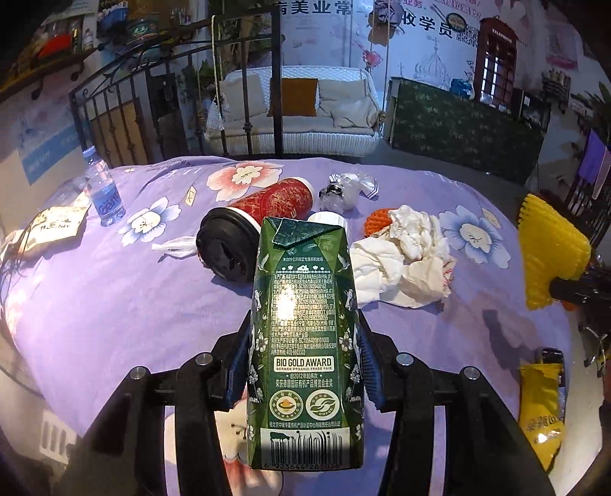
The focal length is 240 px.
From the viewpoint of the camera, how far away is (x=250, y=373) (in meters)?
0.082

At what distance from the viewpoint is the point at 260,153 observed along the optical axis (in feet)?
4.307

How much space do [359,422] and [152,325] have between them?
247mm

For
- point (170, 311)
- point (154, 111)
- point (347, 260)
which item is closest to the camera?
point (347, 260)

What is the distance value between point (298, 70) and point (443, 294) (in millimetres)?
1866

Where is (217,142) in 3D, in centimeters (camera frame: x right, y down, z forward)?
(-54.7, -70.0, 123.9)

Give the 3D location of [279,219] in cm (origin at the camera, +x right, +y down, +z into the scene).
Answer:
(-1.4, -1.9, 11.9)

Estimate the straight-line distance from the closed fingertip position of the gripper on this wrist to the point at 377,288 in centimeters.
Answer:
13.7

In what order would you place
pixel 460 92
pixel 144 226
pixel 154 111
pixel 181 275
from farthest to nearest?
pixel 460 92 → pixel 154 111 → pixel 144 226 → pixel 181 275

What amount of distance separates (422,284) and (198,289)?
0.851 ft

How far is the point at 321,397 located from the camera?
2.92 inches

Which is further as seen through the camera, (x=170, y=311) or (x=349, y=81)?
(x=349, y=81)

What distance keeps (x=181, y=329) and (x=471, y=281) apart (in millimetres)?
373

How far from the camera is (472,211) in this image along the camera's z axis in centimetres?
36.5

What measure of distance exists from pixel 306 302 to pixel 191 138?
1783 mm

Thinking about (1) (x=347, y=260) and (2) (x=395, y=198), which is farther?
(2) (x=395, y=198)

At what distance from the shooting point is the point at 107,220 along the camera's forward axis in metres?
0.393

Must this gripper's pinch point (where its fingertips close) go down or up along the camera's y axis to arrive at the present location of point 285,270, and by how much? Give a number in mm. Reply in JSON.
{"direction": "up", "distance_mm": 29}

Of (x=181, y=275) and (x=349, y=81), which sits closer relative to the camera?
(x=181, y=275)

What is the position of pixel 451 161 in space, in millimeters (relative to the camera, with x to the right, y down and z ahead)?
(1446, -951, 1874)

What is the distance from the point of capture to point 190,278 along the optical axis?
27.5 centimetres

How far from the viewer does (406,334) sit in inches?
8.83

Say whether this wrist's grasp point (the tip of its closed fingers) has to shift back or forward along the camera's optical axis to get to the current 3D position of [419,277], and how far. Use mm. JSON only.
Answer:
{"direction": "forward", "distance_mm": 103}

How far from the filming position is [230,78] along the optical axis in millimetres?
1341

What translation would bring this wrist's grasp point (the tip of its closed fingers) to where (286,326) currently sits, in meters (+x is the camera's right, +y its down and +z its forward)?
(-0.008, -0.007, -0.041)

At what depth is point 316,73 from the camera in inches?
53.96

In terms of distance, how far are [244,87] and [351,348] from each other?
36.36 inches
